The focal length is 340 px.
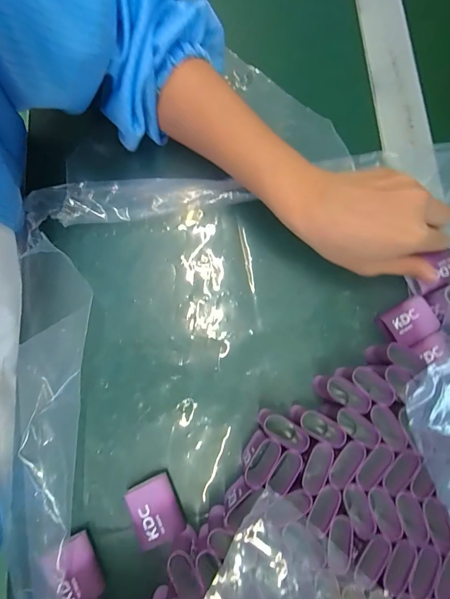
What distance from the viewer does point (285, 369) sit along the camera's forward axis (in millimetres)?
293

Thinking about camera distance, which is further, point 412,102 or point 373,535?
point 412,102

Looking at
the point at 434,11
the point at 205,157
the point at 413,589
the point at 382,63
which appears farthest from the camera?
the point at 434,11

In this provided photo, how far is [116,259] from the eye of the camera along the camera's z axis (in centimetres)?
31.2

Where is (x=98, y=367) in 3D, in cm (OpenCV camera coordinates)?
(-10.5, 5.7, 28.2)

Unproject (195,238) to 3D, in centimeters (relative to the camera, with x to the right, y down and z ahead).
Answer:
(-2.7, -5.6, 30.9)

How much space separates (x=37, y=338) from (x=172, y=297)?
10.9cm

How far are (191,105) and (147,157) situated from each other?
2.92 inches

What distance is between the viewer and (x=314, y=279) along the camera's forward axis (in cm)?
30.8

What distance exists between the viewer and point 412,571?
0.226m

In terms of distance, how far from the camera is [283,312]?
303mm

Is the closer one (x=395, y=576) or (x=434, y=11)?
(x=395, y=576)

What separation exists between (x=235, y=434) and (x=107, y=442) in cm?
10.5

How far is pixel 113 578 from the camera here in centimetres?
25.8

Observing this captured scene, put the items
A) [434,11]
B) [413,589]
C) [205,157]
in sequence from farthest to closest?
1. [434,11]
2. [205,157]
3. [413,589]

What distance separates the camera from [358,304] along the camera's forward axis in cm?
30.4

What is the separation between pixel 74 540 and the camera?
0.833 ft

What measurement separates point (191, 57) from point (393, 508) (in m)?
0.363

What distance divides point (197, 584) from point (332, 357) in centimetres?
19.0

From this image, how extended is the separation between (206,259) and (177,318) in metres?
0.059

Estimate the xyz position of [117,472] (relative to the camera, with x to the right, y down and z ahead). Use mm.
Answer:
(-86, 139, 273)

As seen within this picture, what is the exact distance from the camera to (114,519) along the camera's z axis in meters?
0.266

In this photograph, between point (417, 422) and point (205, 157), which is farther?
point (205, 157)
